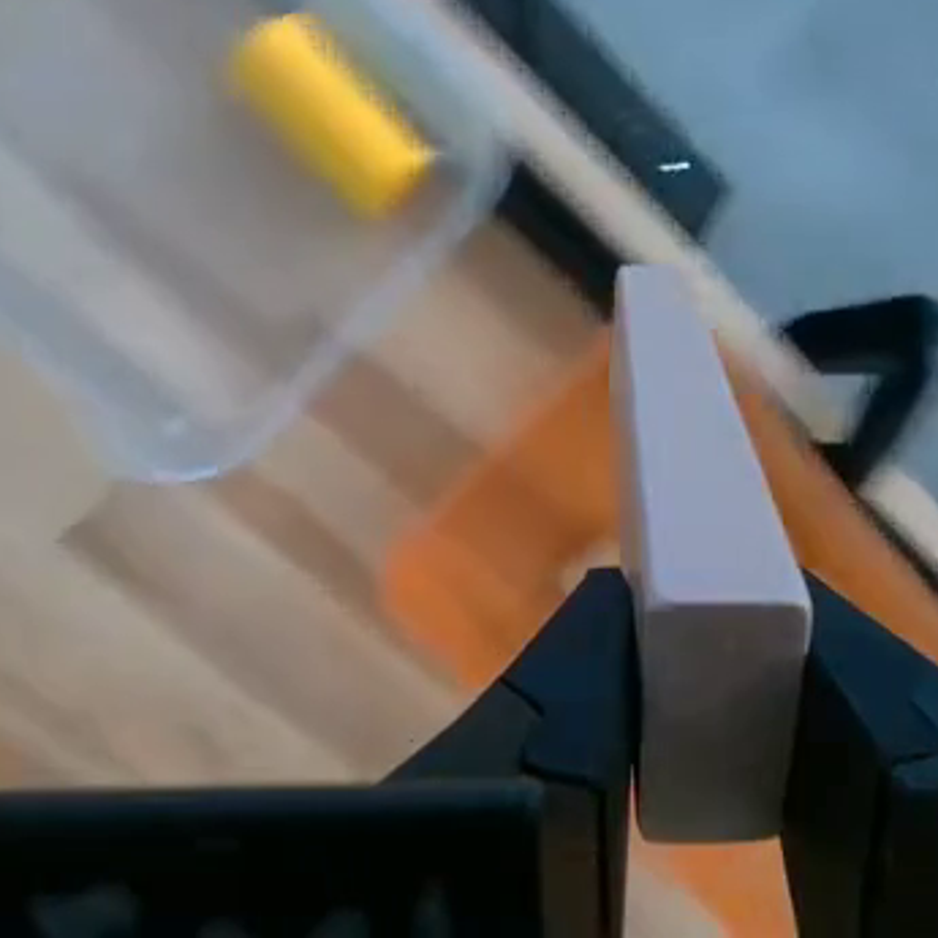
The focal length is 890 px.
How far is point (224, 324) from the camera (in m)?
0.30
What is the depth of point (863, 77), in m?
1.33
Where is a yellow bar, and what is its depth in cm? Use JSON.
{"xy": [311, 99], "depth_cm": 27.7}
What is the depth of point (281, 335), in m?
0.31
